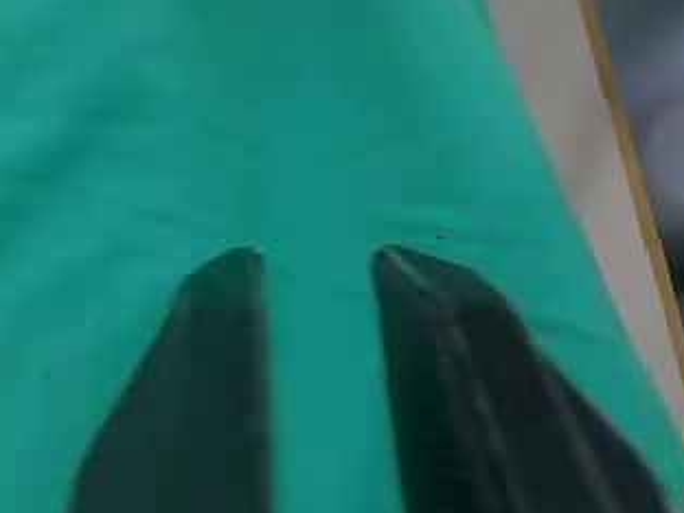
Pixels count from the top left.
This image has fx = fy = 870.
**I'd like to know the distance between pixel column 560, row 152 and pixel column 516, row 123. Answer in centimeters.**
2.6 cm

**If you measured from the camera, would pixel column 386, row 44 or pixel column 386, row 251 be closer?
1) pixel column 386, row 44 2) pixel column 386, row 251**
2

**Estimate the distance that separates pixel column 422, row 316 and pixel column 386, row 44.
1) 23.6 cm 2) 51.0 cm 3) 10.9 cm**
3

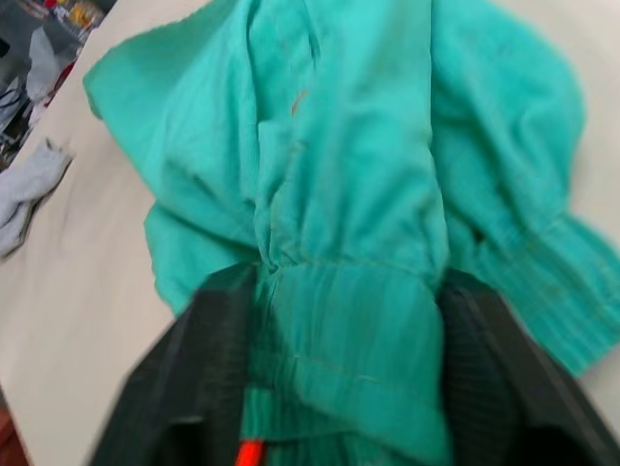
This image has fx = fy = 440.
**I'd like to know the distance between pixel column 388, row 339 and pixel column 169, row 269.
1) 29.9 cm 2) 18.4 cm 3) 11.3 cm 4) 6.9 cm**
4

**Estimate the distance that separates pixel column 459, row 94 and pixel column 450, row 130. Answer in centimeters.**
0.9 cm

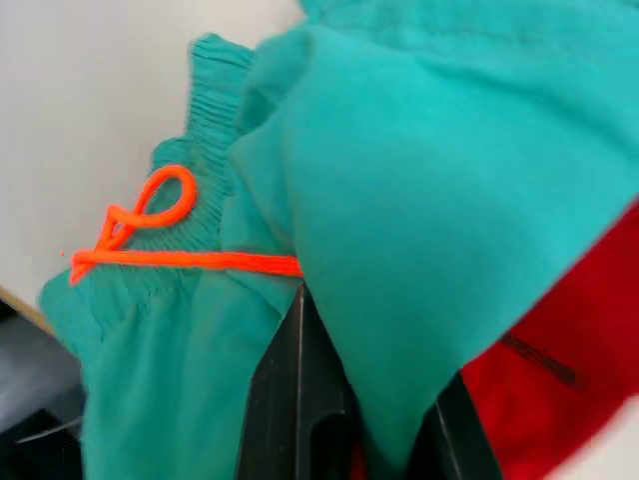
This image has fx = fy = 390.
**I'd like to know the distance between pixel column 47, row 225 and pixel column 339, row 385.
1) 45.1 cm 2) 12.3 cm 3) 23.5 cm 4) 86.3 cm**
3

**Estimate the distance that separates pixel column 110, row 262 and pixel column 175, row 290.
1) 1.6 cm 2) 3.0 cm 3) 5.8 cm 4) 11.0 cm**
2

